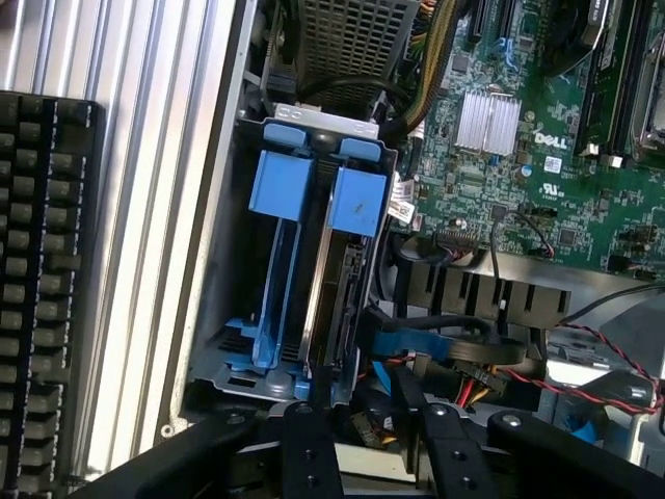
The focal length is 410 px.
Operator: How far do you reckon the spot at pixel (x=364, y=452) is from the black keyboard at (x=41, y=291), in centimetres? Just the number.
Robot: 26.3
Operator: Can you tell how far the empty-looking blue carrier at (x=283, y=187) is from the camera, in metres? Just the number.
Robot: 0.173
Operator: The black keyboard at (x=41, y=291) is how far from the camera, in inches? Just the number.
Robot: 11.5
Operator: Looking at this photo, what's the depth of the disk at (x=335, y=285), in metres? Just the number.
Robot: 0.181
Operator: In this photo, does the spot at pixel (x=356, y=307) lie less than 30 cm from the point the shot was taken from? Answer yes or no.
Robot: yes
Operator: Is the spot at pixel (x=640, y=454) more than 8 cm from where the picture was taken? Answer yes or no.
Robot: yes
